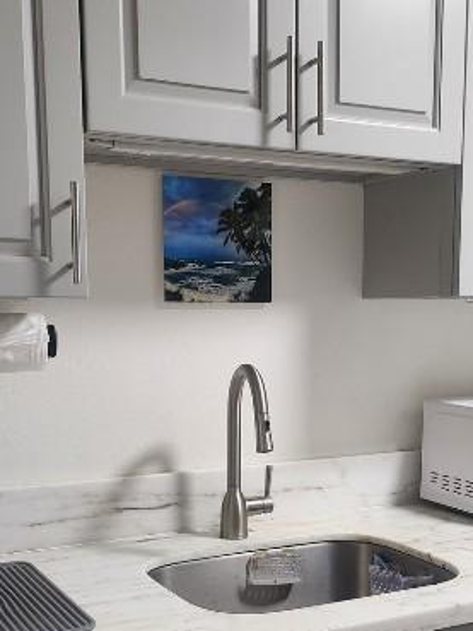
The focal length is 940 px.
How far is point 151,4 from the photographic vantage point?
1641 millimetres

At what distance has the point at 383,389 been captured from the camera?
91.6 inches

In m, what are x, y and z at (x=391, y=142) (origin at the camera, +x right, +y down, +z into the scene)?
(0.30, -0.33, 1.87)

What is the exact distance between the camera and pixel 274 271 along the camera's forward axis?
218cm

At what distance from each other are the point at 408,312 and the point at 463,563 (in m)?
0.77

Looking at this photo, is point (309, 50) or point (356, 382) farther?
point (356, 382)

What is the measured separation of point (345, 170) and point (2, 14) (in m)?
0.80

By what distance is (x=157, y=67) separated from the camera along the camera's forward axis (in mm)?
1646

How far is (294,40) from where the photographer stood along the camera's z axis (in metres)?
1.76

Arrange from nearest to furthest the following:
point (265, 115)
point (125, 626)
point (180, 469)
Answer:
point (125, 626)
point (265, 115)
point (180, 469)

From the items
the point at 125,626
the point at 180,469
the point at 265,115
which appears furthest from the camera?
the point at 180,469

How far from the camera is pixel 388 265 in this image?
7.16 ft

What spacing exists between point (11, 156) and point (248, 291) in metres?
0.74

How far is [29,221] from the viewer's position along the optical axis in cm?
155

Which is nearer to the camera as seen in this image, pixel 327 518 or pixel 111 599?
pixel 111 599

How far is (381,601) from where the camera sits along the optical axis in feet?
5.01

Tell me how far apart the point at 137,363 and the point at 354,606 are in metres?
0.76

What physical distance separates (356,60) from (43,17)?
592 millimetres

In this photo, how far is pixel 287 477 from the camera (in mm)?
2167

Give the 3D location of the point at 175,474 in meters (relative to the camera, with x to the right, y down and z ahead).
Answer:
(-0.13, 0.35, 2.03)

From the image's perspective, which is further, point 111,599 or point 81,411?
point 81,411

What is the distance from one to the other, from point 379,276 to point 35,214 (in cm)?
93

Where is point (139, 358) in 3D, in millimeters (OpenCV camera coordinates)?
(-208, 94, 2025)
